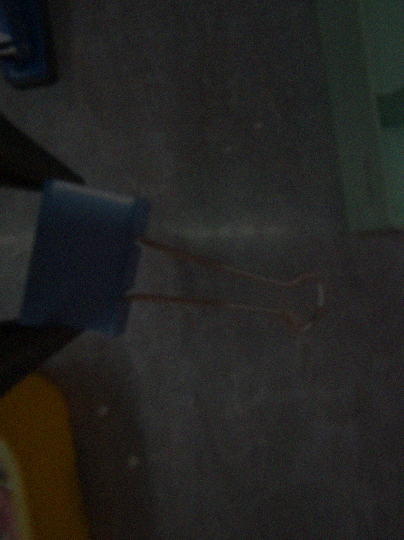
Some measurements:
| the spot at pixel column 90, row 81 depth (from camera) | 0.173 m |
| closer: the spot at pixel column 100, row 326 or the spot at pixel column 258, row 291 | the spot at pixel column 100, row 326 |
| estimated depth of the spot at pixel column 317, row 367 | 0.190 m |
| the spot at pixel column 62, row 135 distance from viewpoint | 0.177 m |
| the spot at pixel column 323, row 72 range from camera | 0.169 m |
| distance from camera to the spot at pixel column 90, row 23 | 0.169 m |
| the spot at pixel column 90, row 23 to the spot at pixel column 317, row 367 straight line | 0.327 m |
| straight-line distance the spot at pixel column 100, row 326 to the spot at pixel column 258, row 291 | 0.128 m |
